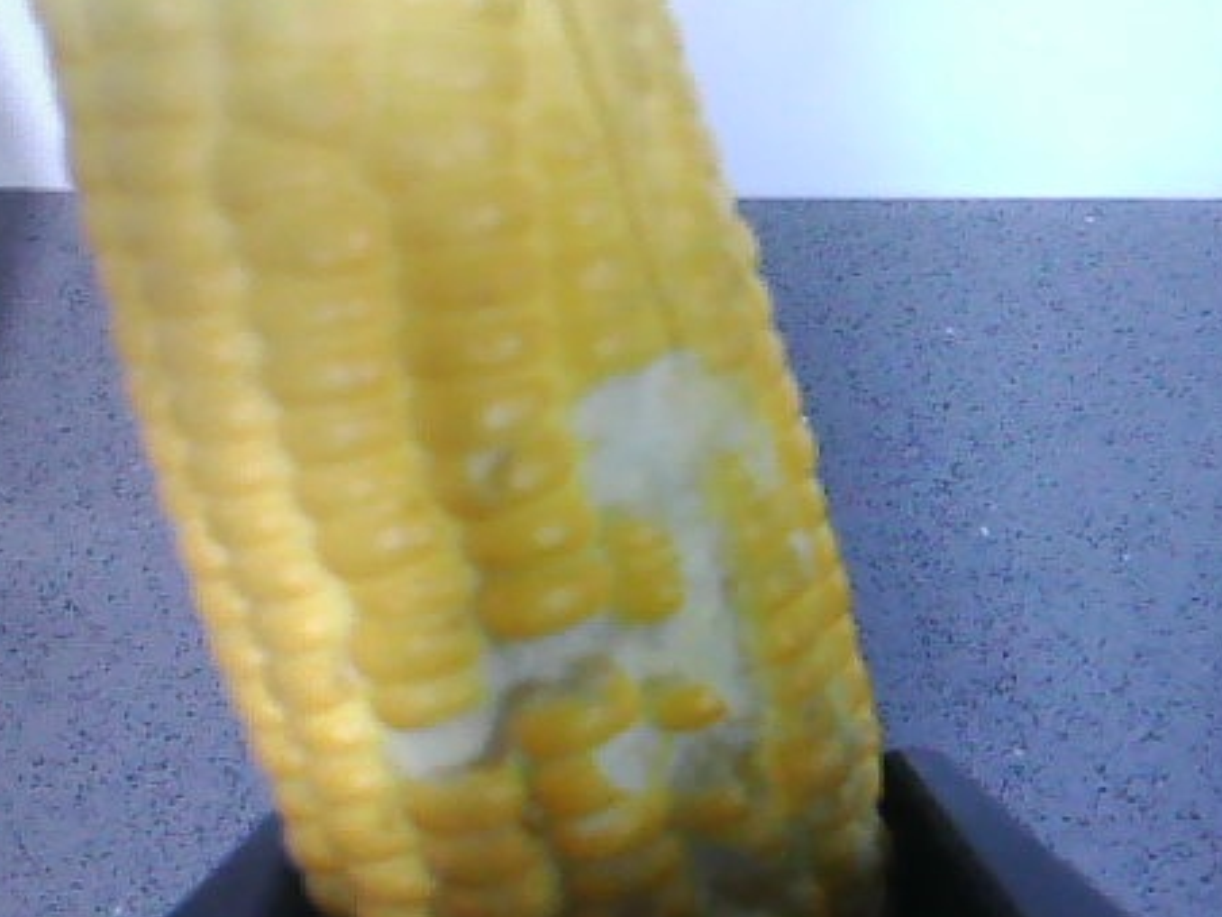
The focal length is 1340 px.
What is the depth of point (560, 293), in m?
0.084
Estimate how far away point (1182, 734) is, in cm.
44.0
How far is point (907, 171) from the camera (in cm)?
54.6
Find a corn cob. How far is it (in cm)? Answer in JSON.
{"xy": [479, 447], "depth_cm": 8.4}
